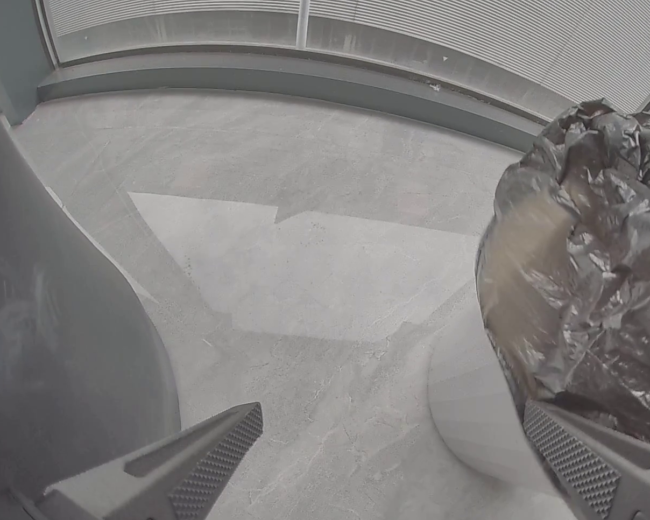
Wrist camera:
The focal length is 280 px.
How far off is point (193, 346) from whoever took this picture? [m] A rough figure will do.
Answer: About 0.25 m from the camera.
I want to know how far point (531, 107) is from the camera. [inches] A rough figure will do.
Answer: Its depth is about 18 in.
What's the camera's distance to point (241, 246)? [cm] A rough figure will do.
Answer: Estimated at 31 cm.
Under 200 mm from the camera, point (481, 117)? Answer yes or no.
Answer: no
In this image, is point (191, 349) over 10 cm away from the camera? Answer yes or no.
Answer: yes
